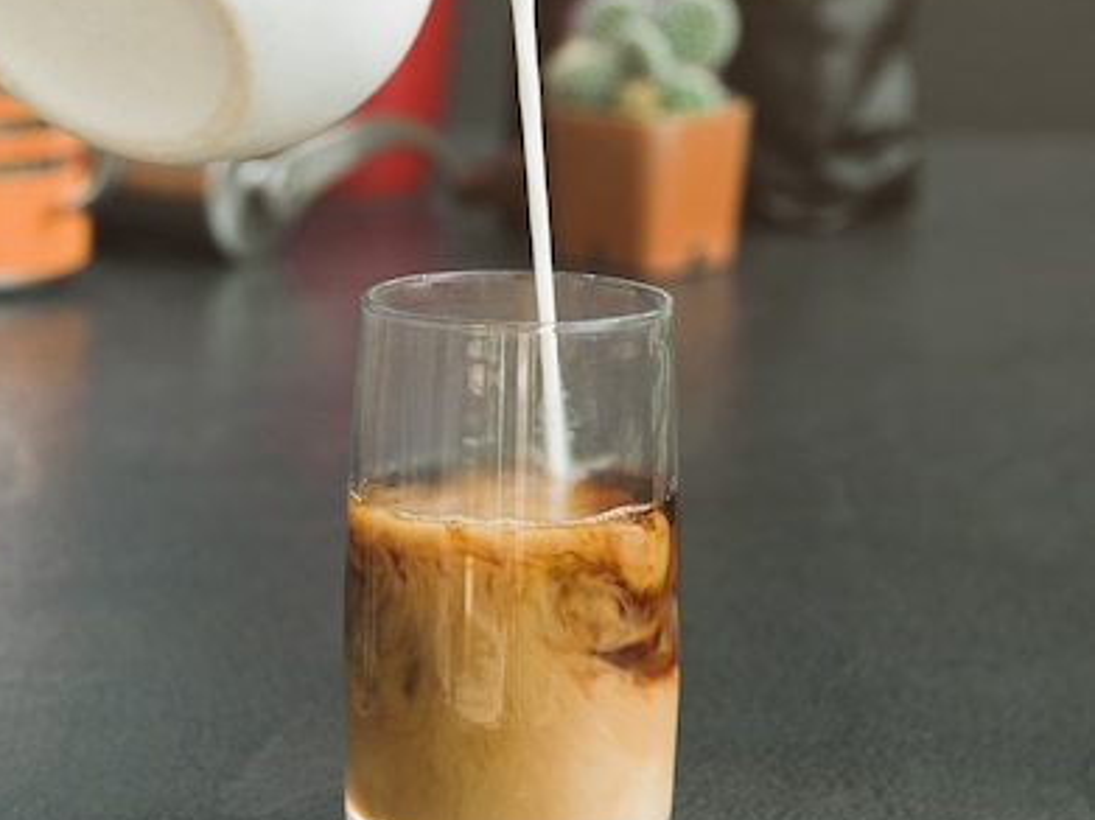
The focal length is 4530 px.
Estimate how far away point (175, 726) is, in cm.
98.8
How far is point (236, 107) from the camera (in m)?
0.845
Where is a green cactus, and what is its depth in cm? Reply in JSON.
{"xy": [648, 48], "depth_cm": 142.7}
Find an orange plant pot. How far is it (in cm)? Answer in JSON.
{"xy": [648, 188], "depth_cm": 142.5}
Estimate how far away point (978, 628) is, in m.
1.055
